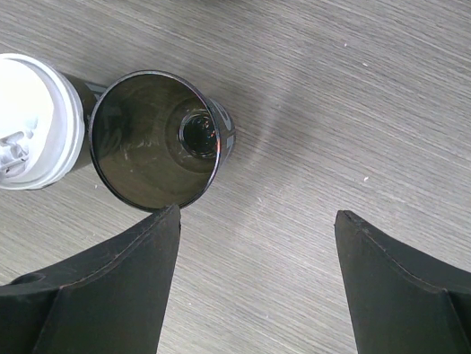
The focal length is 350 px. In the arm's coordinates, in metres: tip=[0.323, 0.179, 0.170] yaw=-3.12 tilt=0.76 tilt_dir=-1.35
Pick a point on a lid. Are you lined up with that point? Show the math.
Lid: pixel (13, 99)
Going straight down, the gripper lands at: (291, 173)
Error right in the picture ≈ -0.168 m
Error up in the picture ≈ 0.055 m
Picture right, in the arm's axes = (cos(yaw), sin(yaw)) = (cos(-3.12), sin(-3.12)) = (-1.000, -0.022)
Picture up, in the arm's axes = (-sin(yaw), cos(yaw)) = (0.022, -1.000)
Move = error right · picture right + error up · picture up = -0.168 · (-1.000, -0.022) + 0.055 · (0.022, -1.000) = (0.169, -0.051) m
New position = tip + move = (0.323, 0.179) + (0.169, -0.051) = (0.492, 0.128) m
Distance to move = √(0.169² + (-0.051)²) = 0.177 m
Lined up (within 0.02 m)? 0.177 ≥ 0.02, so no
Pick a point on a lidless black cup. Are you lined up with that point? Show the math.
Lidless black cup: pixel (162, 139)
Going straight down, the gripper lands at: (291, 173)
Error right in the picture ≈ -0.110 m
Error up in the picture ≈ 0.027 m
Picture right, in the arm's axes = (cos(yaw), sin(yaw)) = (cos(-3.12), sin(-3.12)) = (-1.000, -0.022)
Picture up, in the arm's axes = (-sin(yaw), cos(yaw)) = (0.022, -1.000)
Move = error right · picture right + error up · picture up = -0.110 · (-1.000, -0.022) + 0.027 · (0.022, -1.000) = (0.111, -0.025) m
New position = tip + move = (0.323, 0.179) + (0.111, -0.025) = (0.434, 0.154) m
Distance to move = √(0.111² + (-0.025)²) = 0.114 m
Lined up (within 0.02 m)? 0.114 ≥ 0.02, so no
